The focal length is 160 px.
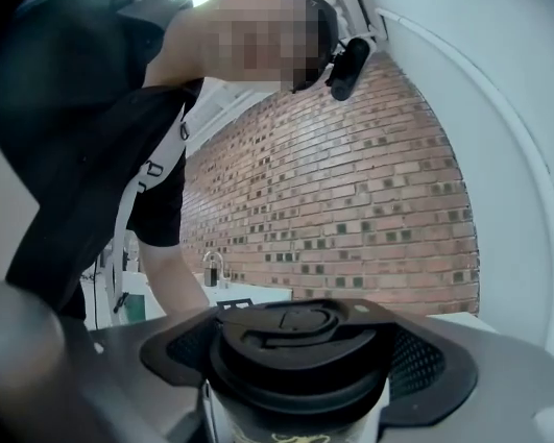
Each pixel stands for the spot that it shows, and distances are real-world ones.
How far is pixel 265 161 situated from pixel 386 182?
0.78m

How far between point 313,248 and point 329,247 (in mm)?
79

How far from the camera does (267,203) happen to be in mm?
970

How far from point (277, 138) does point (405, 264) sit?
3.547ft

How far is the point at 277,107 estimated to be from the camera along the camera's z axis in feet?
3.84

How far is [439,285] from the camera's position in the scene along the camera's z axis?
1.226 feet

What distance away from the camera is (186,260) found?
60.32 inches

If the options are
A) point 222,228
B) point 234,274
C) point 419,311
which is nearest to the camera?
point 419,311

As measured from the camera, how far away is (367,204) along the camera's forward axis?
0.62 meters

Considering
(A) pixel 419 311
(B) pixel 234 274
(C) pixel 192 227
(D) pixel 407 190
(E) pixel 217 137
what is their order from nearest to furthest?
(A) pixel 419 311 → (D) pixel 407 190 → (B) pixel 234 274 → (C) pixel 192 227 → (E) pixel 217 137

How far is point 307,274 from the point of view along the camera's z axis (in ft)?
2.36

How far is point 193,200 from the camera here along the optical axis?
166.8 cm

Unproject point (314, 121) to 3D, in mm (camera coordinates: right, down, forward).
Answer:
(221, -641, 900)

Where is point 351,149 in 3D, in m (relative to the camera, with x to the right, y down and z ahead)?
(0.366, -0.375, 0.715)

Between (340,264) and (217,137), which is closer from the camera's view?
(340,264)

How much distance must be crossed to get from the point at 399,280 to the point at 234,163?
1.39m

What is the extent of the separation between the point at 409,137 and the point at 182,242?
212.4 cm

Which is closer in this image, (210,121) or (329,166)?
(329,166)

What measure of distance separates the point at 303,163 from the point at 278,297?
0.74 m

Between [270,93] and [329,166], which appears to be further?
[270,93]

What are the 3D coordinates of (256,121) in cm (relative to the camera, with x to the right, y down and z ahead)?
(-20.0, -88.3, 128.9)

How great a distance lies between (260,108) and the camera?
1314 mm

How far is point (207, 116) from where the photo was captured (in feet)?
5.99
